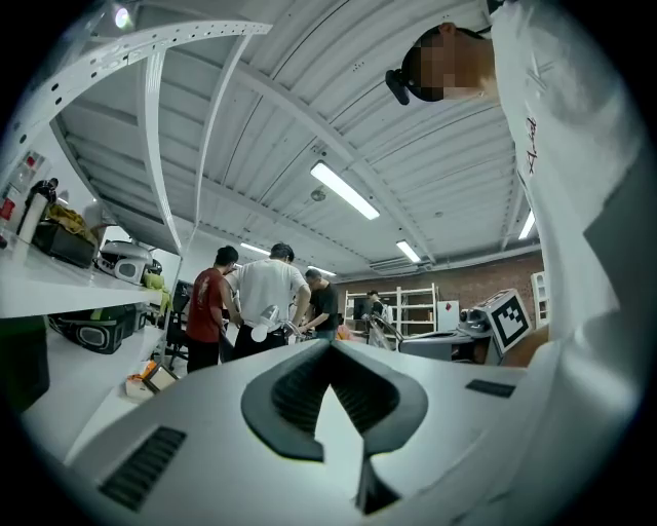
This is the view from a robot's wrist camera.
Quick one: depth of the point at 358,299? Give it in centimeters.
About 495.0 cm
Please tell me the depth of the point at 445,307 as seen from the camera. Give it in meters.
About 3.262 m
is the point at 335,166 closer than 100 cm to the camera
No
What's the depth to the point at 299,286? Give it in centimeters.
About 111.4 cm
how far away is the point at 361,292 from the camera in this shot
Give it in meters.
About 5.389 m
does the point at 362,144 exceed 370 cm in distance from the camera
No
